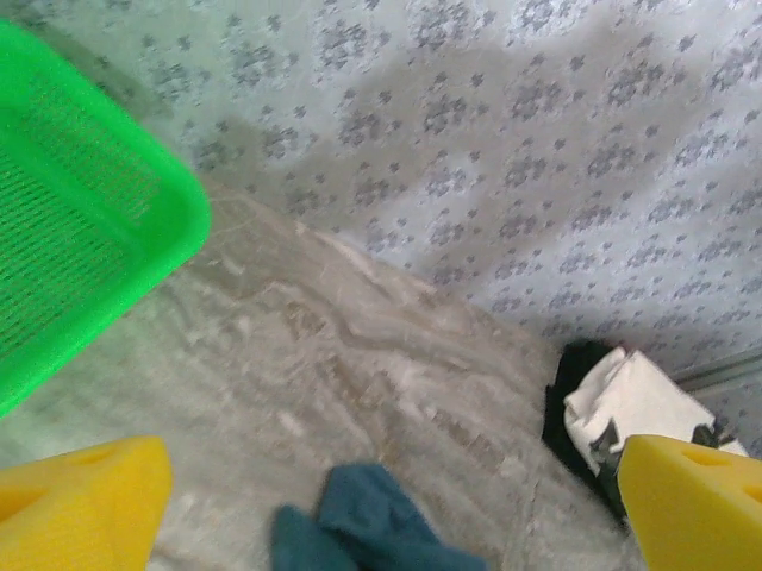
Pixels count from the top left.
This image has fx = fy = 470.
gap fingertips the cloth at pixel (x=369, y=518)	40 cm
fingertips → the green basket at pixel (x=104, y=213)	45 cm
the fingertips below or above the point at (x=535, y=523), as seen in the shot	above
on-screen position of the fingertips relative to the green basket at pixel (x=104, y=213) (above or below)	below
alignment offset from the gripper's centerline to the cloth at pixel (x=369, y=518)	left 2 cm; down 32 cm
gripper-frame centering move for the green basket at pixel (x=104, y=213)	left 27 cm; down 5 cm
